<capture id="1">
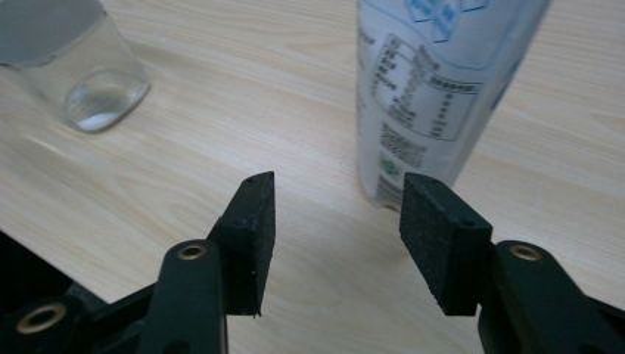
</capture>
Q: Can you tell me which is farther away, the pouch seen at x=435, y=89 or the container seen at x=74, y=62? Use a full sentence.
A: Depth comparison of the pouch seen at x=435, y=89 and the container seen at x=74, y=62: the farther is the container.
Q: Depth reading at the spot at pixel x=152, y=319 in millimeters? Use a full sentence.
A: From the viewpoint of this photo, the spot at pixel x=152, y=319 is 51 mm away.
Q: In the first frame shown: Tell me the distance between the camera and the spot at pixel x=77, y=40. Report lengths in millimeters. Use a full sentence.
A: The spot at pixel x=77, y=40 is at a depth of 208 mm.
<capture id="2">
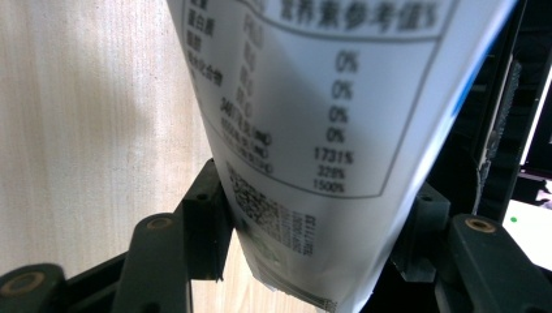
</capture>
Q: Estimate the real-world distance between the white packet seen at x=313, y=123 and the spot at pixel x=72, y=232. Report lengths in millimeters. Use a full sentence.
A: The real-world distance between the white packet seen at x=313, y=123 and the spot at pixel x=72, y=232 is approximately 161 mm.
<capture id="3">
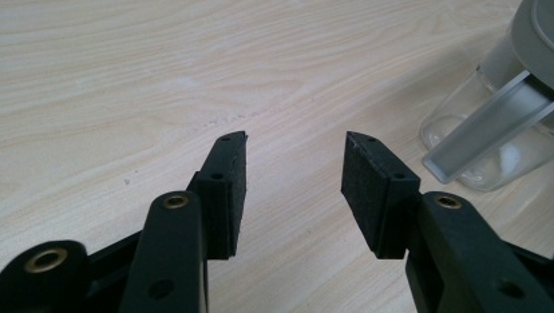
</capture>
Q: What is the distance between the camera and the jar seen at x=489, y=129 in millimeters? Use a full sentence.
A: The z-distance from the camera to the jar seen at x=489, y=129 is 153 mm.
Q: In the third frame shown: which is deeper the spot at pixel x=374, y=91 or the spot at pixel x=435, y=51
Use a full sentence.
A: Between the spot at pixel x=374, y=91 and the spot at pixel x=435, y=51, the object deeper in the scene is the spot at pixel x=435, y=51.
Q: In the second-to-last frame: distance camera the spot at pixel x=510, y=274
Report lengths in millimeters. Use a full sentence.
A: From where the picture was taken, the spot at pixel x=510, y=274 is about 54 mm away.
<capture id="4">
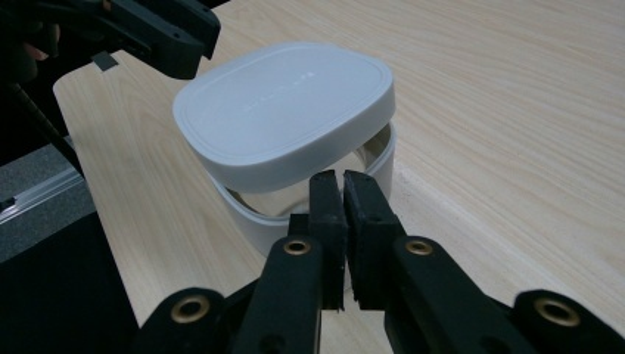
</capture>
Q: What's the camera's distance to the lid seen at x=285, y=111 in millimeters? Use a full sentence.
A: The camera is separated from the lid seen at x=285, y=111 by 96 mm.
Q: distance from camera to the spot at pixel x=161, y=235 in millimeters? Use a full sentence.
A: The spot at pixel x=161, y=235 sits 233 mm from the camera.
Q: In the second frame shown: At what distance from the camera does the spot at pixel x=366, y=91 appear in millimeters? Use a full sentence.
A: Along the camera's viewing axis, the spot at pixel x=366, y=91 is 43 mm out.
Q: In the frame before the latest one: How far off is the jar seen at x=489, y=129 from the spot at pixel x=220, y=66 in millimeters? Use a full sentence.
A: Measured point to point, the spot at pixel x=220, y=66 and the jar seen at x=489, y=129 are 188 mm apart.
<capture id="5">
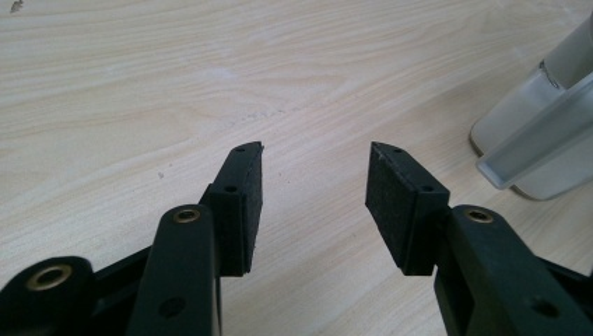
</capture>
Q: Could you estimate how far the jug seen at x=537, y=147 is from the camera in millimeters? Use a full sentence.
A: The photo places the jug seen at x=537, y=147 at a depth of 155 mm.
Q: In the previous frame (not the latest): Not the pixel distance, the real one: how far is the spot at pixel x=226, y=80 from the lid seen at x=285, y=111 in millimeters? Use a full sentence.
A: The estimated distance from the lid seen at x=285, y=111 to the spot at pixel x=226, y=80 is 55 mm.
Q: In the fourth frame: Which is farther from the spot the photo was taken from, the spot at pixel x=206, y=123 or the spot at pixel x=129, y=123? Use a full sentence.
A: Looking at the spot at pixel x=206, y=123 and the spot at pixel x=129, y=123, the one further back is the spot at pixel x=129, y=123.
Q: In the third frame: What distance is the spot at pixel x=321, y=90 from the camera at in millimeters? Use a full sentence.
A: The depth of the spot at pixel x=321, y=90 is 243 mm.
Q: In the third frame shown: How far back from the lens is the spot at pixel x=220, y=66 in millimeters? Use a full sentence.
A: The spot at pixel x=220, y=66 sits 235 mm from the camera.
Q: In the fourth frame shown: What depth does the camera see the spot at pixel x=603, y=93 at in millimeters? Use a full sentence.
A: The distance from the camera to the spot at pixel x=603, y=93 is 263 mm.
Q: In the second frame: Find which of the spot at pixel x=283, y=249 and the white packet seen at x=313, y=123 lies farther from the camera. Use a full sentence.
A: Given the spot at pixel x=283, y=249 and the white packet seen at x=313, y=123, the farther one from the lens is the spot at pixel x=283, y=249.
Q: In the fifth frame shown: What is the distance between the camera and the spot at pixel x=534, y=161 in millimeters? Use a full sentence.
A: The z-distance from the camera to the spot at pixel x=534, y=161 is 158 mm.
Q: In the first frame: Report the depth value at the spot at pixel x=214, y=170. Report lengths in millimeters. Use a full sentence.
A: The depth of the spot at pixel x=214, y=170 is 226 mm.
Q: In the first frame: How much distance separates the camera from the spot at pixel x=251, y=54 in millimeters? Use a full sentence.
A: The spot at pixel x=251, y=54 is at a depth of 293 mm.
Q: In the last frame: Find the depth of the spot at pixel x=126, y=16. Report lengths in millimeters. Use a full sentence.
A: Measured from the camera, the spot at pixel x=126, y=16 is 224 mm away.
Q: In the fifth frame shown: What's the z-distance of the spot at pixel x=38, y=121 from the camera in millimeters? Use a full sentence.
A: In camera coordinates, the spot at pixel x=38, y=121 has a depth of 166 mm.
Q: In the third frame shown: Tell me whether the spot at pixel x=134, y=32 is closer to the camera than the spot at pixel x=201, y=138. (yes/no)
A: no
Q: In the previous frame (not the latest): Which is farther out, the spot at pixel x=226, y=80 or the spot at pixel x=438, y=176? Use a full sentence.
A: Between the spot at pixel x=226, y=80 and the spot at pixel x=438, y=176, the greater distance from the camera belongs to the spot at pixel x=438, y=176.
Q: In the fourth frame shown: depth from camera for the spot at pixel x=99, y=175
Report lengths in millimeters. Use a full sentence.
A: From where the picture was taken, the spot at pixel x=99, y=175 is about 279 mm away.
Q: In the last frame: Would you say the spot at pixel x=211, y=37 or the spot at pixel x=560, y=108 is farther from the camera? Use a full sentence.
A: Depth comparison of the spot at pixel x=211, y=37 and the spot at pixel x=560, y=108: the farther is the spot at pixel x=211, y=37.
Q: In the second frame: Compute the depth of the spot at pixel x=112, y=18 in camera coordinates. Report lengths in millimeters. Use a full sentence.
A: The range from the camera to the spot at pixel x=112, y=18 is 143 mm.
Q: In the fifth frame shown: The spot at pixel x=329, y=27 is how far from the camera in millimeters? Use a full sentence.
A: The distance between the camera and the spot at pixel x=329, y=27 comes out to 270 mm.
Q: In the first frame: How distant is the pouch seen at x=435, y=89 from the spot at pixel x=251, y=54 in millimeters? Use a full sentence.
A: The estimated distance from the pouch seen at x=435, y=89 to the spot at pixel x=251, y=54 is 230 mm.
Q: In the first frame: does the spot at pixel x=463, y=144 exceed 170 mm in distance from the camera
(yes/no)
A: no
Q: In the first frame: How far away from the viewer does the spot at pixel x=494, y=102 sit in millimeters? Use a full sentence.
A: The spot at pixel x=494, y=102 appears at a camera distance of 109 mm.
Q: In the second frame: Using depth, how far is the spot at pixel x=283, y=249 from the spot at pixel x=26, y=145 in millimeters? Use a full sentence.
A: The distance from the spot at pixel x=283, y=249 to the spot at pixel x=26, y=145 is 131 mm.
